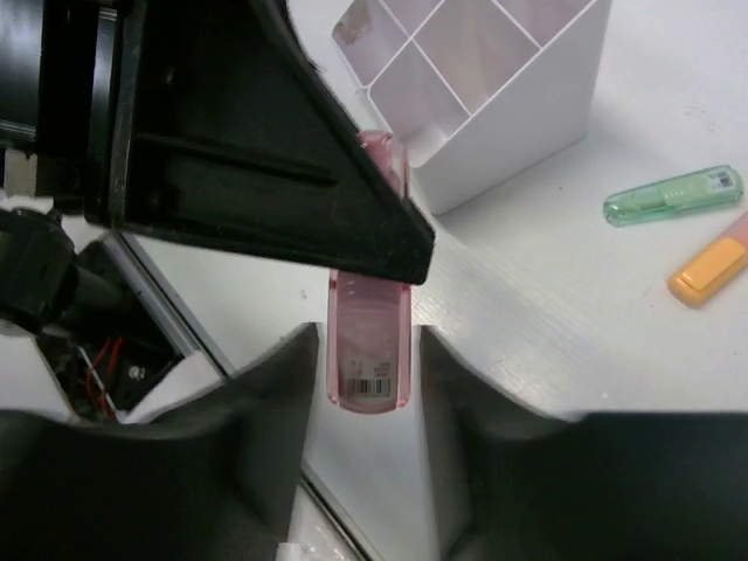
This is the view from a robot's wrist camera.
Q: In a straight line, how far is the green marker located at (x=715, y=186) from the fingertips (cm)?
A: The green marker located at (x=715, y=186) is 28.9 centimeters away.
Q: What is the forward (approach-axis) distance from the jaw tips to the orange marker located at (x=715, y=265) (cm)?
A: 10.7 centimeters more.
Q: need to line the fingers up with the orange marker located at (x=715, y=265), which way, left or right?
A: Right!
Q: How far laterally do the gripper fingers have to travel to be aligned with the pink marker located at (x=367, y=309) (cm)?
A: Probably 0.1 centimeters right.
